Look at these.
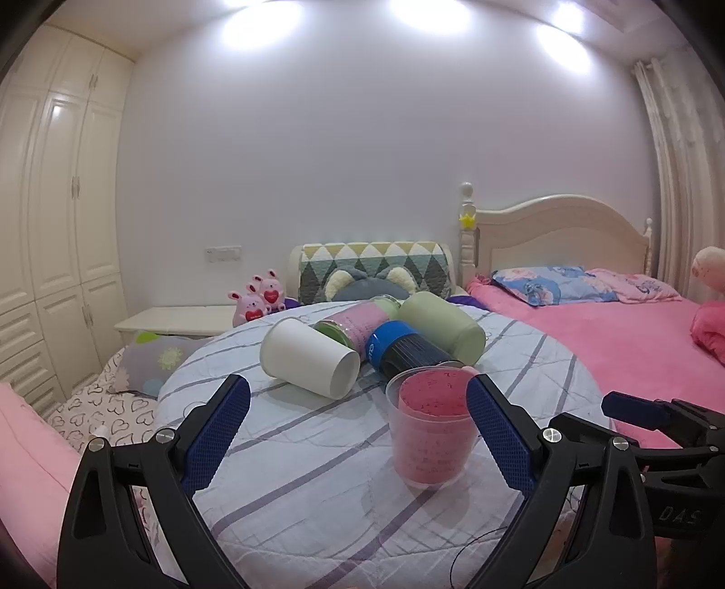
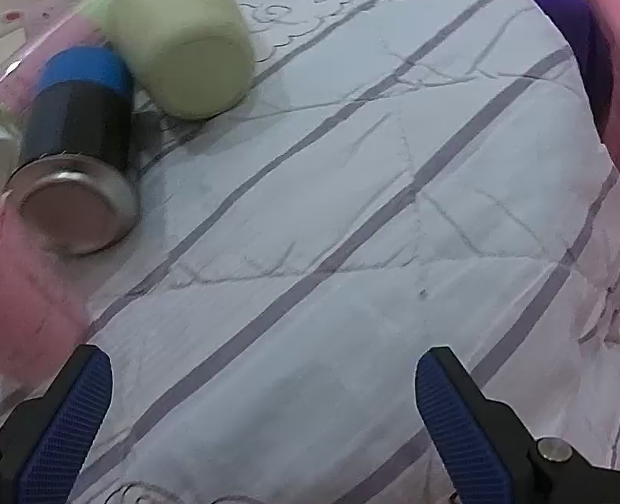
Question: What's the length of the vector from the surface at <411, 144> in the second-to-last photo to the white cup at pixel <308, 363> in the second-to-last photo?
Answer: I'd say 1.306 m.

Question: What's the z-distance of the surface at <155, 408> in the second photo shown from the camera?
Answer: Somewhere near 0.163 m.

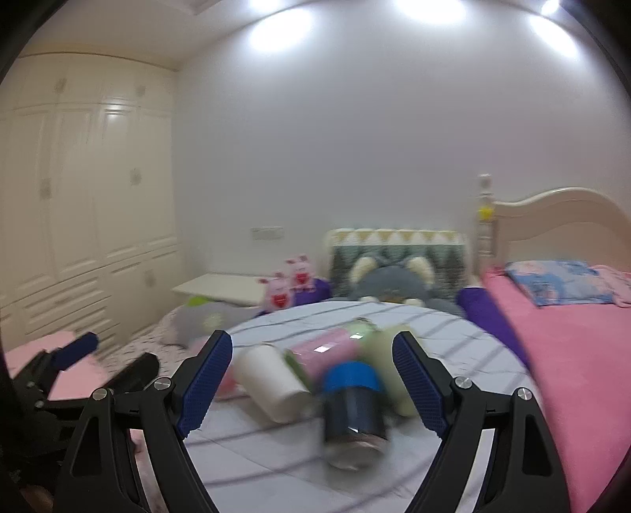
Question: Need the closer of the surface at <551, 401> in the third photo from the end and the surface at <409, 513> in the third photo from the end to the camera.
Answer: It's the surface at <409, 513> in the third photo from the end.

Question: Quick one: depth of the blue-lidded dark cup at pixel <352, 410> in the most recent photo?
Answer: Depth: 0.194 m.

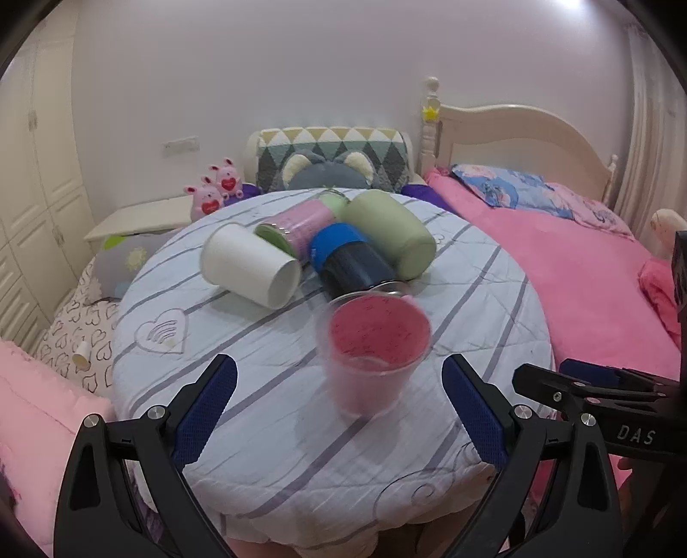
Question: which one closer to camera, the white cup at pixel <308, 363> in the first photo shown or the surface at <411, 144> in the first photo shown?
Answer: Closer: the white cup at pixel <308, 363> in the first photo shown

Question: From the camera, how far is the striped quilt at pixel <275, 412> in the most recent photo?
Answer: It's roughly 0.169 m from the lens.

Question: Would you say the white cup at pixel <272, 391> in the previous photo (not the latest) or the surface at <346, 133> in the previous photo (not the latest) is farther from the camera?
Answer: Probably the surface at <346, 133> in the previous photo (not the latest).

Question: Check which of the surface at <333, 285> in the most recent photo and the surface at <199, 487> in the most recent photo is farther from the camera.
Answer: The surface at <333, 285> in the most recent photo is further.

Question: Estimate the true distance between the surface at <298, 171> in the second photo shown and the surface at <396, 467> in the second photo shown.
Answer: About 0.128 m, straight-line.

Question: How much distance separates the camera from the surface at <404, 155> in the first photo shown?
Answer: The surface at <404, 155> in the first photo shown sits about 1.238 m away.

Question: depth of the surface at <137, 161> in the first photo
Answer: The surface at <137, 161> in the first photo sits about 1.266 m away.

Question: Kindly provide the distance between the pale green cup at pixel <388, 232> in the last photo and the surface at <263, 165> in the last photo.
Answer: That's roughly 0.962 m.

